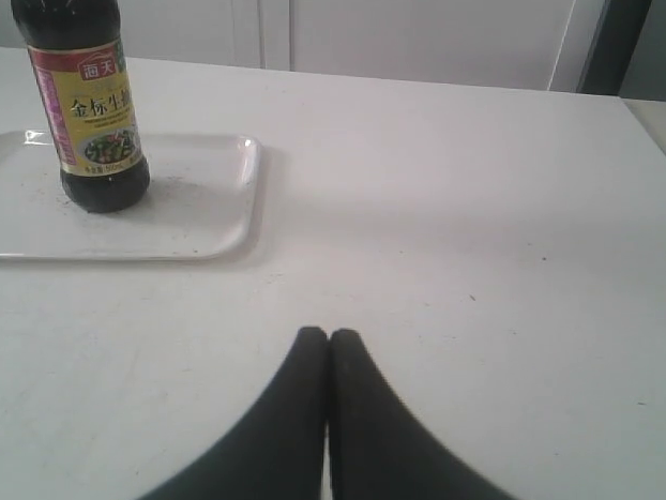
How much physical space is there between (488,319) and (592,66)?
882 millimetres

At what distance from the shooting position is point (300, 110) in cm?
60.5

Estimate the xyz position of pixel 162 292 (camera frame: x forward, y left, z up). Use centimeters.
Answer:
(36.2, 11.7, -2.9)

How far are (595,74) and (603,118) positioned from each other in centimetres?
50.2

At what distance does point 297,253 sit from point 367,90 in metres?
0.337

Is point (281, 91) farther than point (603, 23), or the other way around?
point (603, 23)

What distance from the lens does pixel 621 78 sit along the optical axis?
1.022 m

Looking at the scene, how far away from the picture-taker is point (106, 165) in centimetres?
40.2

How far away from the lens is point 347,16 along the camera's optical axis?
3.463ft

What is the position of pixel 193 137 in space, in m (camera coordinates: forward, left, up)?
(0.527, 0.141, 0.113)

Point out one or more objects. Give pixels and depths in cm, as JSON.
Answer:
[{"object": "tray", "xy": [217, 218], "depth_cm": 42.9}, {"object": "bottle", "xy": [89, 112], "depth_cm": 37.4}]

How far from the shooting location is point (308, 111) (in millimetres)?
603

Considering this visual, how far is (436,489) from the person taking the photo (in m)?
0.063

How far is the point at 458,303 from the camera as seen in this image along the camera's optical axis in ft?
1.193

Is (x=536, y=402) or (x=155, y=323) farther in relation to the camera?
(x=155, y=323)

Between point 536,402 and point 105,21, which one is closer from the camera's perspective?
point 536,402

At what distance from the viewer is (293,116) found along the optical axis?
1.941 ft

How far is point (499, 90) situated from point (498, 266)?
36.2 centimetres
